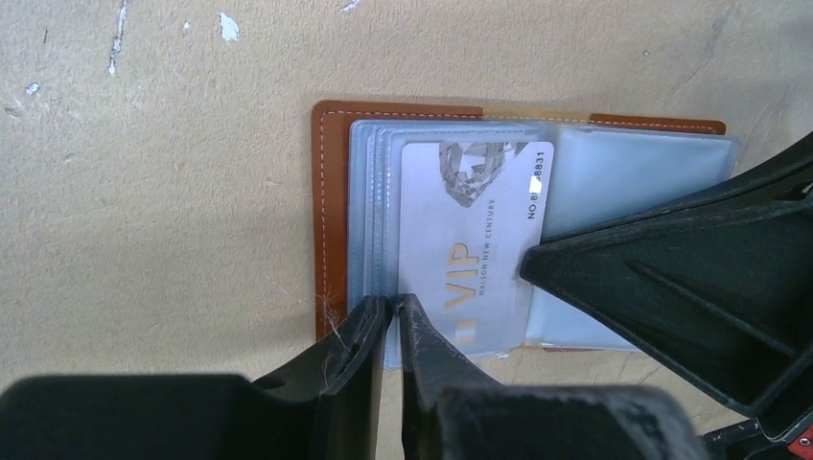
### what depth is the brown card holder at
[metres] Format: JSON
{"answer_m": 0.133}

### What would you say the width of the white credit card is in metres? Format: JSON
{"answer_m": 0.049}

